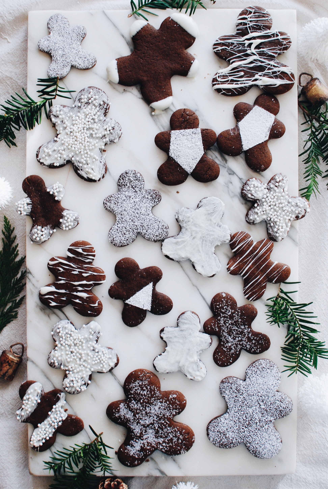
> Roughly how long would you say the white marble slab at 148,252 is? No need to be exact.
50 cm or so.
> To pick up the white marble slab at 148,252, how wide is it across? No need to be exact.
About 29 cm across.
> I'd like to know the width of the powdered sugar dusted cookie at 251,411. No need to be exact.
Around 9 cm across.
